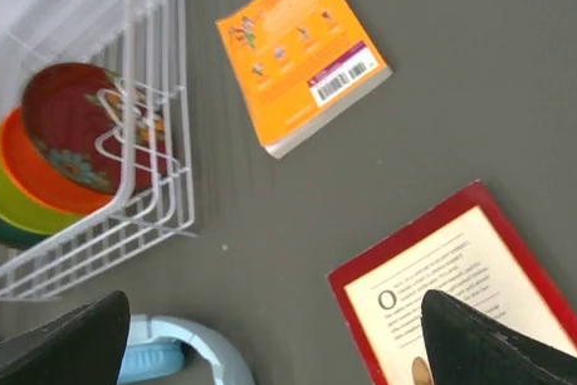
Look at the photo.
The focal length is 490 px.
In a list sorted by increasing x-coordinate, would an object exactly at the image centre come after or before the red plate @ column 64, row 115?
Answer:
After
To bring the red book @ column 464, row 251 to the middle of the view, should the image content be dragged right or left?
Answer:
Left
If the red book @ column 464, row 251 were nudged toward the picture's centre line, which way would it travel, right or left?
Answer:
Left
